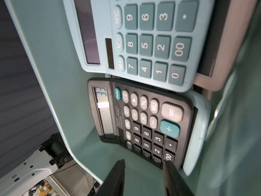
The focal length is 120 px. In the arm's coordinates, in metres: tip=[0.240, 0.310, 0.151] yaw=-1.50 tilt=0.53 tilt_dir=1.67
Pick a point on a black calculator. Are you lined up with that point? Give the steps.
Black calculator: pixel (142, 124)
Spot straight below the gripper: (168, 128)
Error right in the image ≈ -0.038 m
Error up in the image ≈ -0.012 m (as if seen from straight overhead; perspective puts the point's pixel above the landing spot)
Image right, in the arm's axes = (cos(yaw), sin(yaw)) = (cos(-1.50), sin(-1.50)) = (0.071, -0.997)
Image up, in the arm's axes = (-sin(yaw), cos(yaw)) = (0.997, 0.071)
Move = error right × image right + error up × image up = -0.038 × (0.071, -0.997) + (-0.012) × (0.997, 0.071) = (-0.015, 0.037) m
Target = tip + move = (0.240, 0.310) + (-0.015, 0.037) = (0.225, 0.347) m
Distance to move = √((-0.015)² + 0.037²) = 0.040 m
Lined up (within 0.02 m)? 0.040 ≥ 0.02, so no
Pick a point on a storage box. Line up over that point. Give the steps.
Storage box: pixel (57, 88)
Spot straight below the gripper: (168, 128)
Error right in the image ≈ -0.140 m
Error up in the image ≈ 0.032 m
Image right, in the arm's axes = (cos(yaw), sin(yaw)) = (cos(-1.50), sin(-1.50)) = (0.071, -0.997)
Image up, in the arm's axes = (-sin(yaw), cos(yaw)) = (0.997, 0.071)
Move = error right × image right + error up × image up = -0.140 × (0.071, -0.997) + 0.032 × (0.997, 0.071) = (0.022, 0.142) m
Target = tip + move = (0.240, 0.310) + (0.022, 0.142) = (0.262, 0.452) m
Distance to move = √(0.022² + 0.142²) = 0.144 m
Lined up before the move (within 0.02 m)? 0.144 ≥ 0.02, so no
